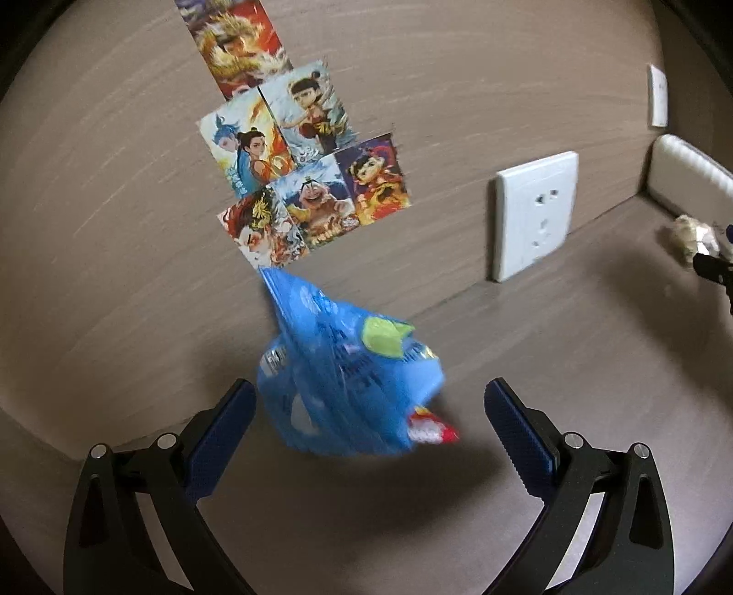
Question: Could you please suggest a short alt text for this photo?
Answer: A crumpled packet sits between two dark gripper fingers, near a wood-grain panel with cartoon cards and a socket.

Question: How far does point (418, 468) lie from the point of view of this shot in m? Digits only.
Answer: 0.127

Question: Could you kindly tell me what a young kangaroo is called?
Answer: A joey

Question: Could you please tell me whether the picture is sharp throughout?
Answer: No, it is somewhat soft, with blur on the crumpled packet in the middle.

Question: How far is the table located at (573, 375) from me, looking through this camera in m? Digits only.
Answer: 0.130

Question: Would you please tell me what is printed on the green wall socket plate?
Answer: The socket plate is white, not green.

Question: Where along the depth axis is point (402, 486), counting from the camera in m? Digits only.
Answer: 0.123

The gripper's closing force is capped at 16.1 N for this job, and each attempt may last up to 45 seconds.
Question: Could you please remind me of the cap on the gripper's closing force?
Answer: The gripper's closing force is capped at 16.1 N.

